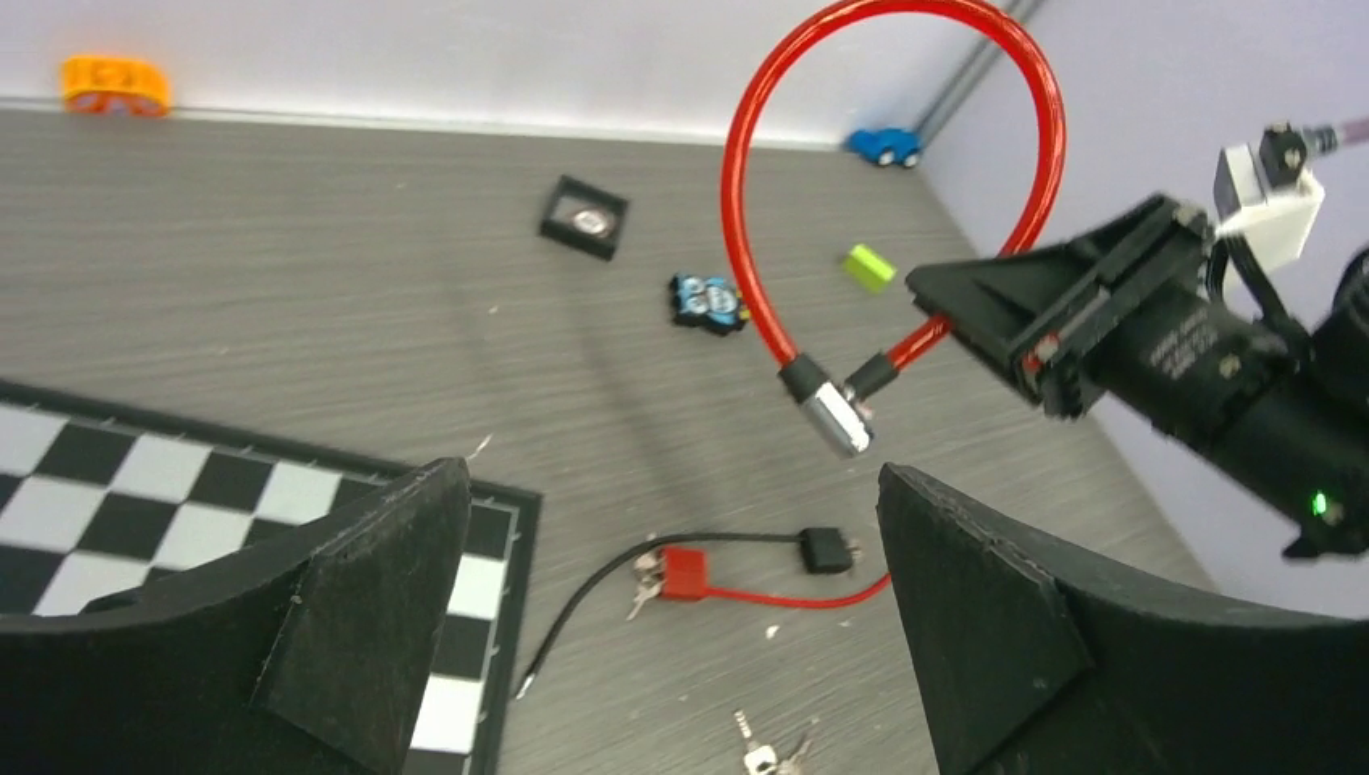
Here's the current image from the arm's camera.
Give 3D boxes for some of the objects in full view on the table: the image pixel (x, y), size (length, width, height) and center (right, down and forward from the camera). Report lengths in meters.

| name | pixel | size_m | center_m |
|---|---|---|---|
| blue toy car | [715, 305] | [0.070, 0.053, 0.020] | [0.021, -0.071, 0.630] |
| black square box | [577, 213] | [0.070, 0.070, 0.016] | [-0.091, -0.153, 0.636] |

